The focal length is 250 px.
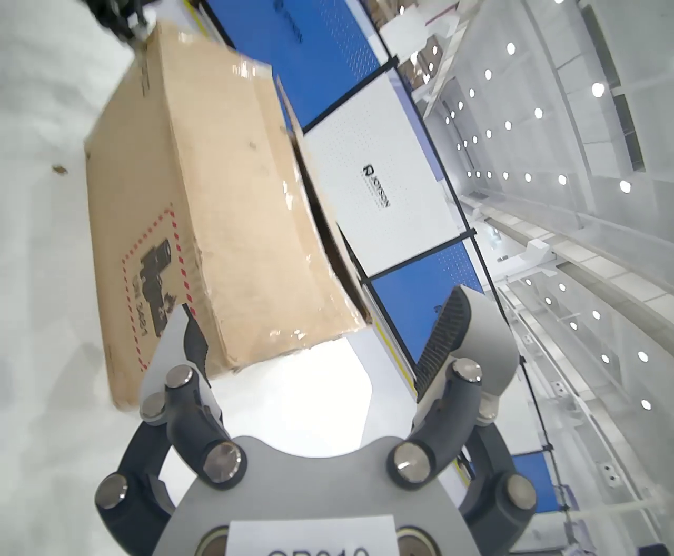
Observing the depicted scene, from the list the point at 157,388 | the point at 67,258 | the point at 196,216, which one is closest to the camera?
the point at 157,388

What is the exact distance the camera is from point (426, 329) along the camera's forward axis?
281.7cm

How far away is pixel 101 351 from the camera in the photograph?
0.719 feet

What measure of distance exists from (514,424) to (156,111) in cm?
403.2

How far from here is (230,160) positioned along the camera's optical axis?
202 millimetres

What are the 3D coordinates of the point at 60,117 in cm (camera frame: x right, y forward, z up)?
(-29.6, 25.8, 18.1)

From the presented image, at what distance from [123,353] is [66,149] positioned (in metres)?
0.23

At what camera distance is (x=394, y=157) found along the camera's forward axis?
228.7 cm

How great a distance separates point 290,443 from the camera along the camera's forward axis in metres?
0.35

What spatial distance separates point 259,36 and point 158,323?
115.55 inches

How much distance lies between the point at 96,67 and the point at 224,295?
43.1 centimetres

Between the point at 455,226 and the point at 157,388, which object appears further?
the point at 455,226

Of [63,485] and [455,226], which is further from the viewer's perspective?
[455,226]

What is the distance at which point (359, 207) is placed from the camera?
253.3 centimetres

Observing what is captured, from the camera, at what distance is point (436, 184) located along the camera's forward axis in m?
2.29

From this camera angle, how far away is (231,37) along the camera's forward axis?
215.8 cm

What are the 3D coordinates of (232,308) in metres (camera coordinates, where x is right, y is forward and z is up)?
(-0.058, 0.158, -0.019)
